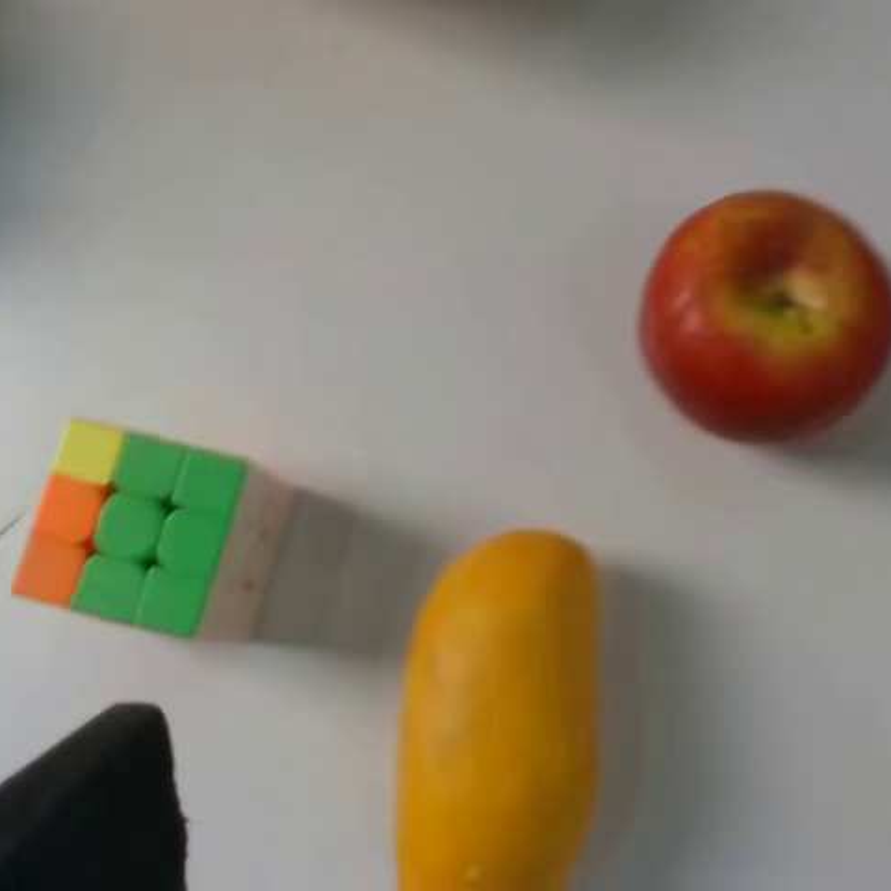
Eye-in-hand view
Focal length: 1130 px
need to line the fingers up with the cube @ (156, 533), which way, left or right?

Left

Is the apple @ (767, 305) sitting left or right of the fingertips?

Right

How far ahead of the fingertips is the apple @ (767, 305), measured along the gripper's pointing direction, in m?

0.249 m

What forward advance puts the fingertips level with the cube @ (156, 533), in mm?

212 mm

